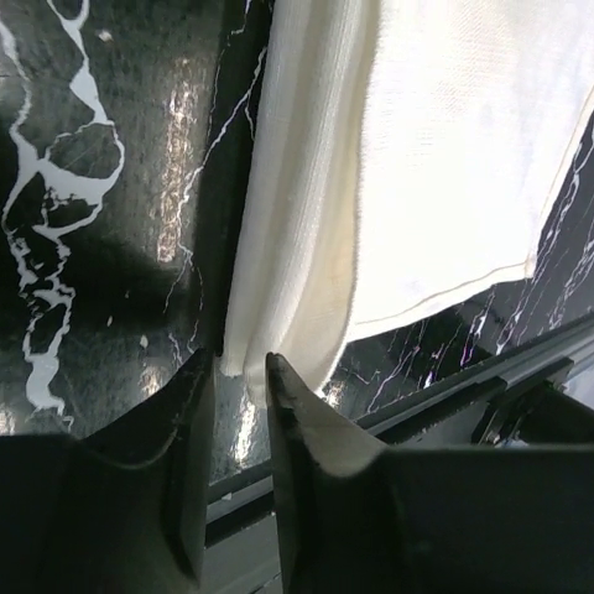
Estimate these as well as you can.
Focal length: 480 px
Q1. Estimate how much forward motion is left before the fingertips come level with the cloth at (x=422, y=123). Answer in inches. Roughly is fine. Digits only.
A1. 4

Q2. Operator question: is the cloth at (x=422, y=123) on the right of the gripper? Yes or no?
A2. yes

